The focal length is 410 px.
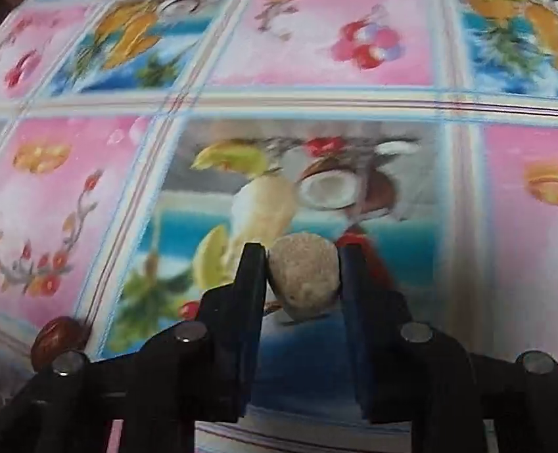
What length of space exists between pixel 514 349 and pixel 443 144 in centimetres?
9.2

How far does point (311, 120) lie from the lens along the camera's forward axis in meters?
0.185

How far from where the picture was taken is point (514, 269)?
0.131 meters

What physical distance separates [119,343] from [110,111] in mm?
141

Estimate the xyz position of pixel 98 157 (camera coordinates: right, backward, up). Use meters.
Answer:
(-0.100, -0.205, 0.035)

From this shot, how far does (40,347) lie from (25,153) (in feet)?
0.467

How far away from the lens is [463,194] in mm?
150

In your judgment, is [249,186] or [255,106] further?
[255,106]

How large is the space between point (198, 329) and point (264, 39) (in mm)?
195

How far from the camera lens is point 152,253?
168mm

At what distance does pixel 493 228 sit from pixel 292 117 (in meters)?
0.105

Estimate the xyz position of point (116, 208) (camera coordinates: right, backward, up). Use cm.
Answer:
(-7.8, -18.4, 0.7)

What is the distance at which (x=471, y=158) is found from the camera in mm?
157

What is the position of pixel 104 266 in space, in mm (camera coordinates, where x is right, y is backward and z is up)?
(-78, -171, -20)

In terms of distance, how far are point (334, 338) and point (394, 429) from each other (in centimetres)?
3.9

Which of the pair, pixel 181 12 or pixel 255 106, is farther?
pixel 181 12

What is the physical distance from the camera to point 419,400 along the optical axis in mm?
70

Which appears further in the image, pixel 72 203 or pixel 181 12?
pixel 181 12

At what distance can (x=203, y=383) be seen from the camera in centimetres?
7.6

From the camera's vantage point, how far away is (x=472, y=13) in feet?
0.665

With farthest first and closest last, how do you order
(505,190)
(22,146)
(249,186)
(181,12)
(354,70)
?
(181,12) → (22,146) → (354,70) → (249,186) → (505,190)

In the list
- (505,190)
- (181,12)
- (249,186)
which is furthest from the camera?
(181,12)

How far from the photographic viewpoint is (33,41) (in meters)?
0.304
